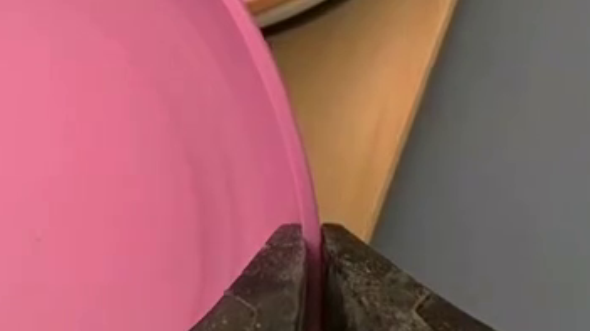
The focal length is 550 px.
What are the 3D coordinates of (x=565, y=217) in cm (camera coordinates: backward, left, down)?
(-20.6, -10.0, 1.9)

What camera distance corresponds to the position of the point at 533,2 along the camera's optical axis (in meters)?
0.224

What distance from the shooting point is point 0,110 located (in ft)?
0.467

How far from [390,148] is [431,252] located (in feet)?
0.197

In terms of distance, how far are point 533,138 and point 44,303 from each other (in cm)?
18.2

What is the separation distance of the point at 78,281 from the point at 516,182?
16.2 cm

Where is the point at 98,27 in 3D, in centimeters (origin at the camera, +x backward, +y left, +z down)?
(-13.0, 4.8, -3.4)

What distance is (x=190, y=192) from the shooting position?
129 mm

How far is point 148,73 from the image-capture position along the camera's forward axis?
128 mm

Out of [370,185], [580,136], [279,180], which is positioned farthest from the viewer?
[580,136]

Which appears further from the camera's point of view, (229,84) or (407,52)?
(407,52)

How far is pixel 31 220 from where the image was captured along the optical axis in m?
0.146

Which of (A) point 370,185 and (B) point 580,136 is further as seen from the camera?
(B) point 580,136

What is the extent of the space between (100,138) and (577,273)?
6.76 inches

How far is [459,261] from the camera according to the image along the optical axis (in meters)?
0.215

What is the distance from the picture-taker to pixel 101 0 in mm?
127

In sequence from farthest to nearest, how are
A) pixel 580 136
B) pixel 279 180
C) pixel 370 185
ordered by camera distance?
pixel 580 136, pixel 370 185, pixel 279 180

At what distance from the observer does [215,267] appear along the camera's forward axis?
0.127m

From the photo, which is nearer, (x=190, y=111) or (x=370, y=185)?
(x=190, y=111)

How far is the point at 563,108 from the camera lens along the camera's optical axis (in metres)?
0.213

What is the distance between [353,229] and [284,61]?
0.064 metres

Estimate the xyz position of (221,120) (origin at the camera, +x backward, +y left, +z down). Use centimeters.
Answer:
(-12.0, 1.7, -1.0)
